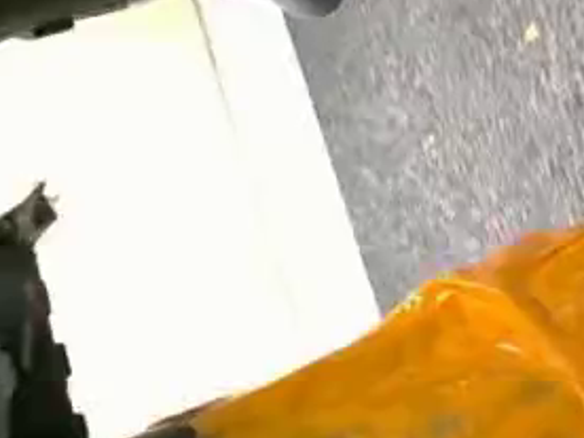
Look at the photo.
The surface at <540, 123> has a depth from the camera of 67 cm.
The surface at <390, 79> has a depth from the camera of 83 cm.
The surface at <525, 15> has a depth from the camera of 65 cm.
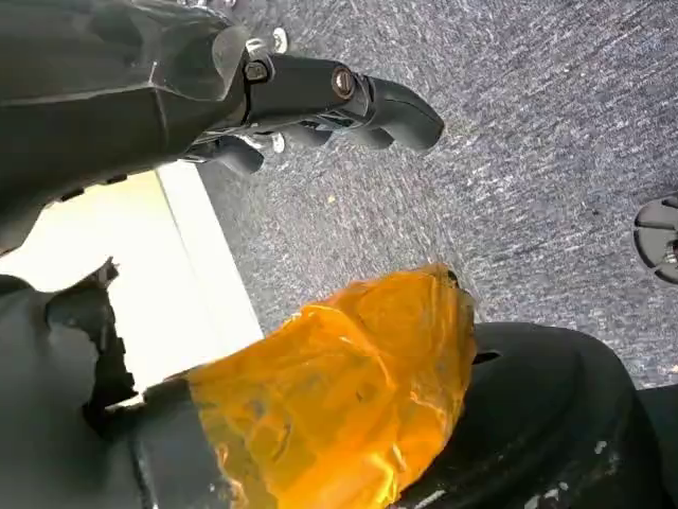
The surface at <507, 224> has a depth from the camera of 51 cm.
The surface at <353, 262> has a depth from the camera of 70 cm.
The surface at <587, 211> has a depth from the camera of 45 cm.
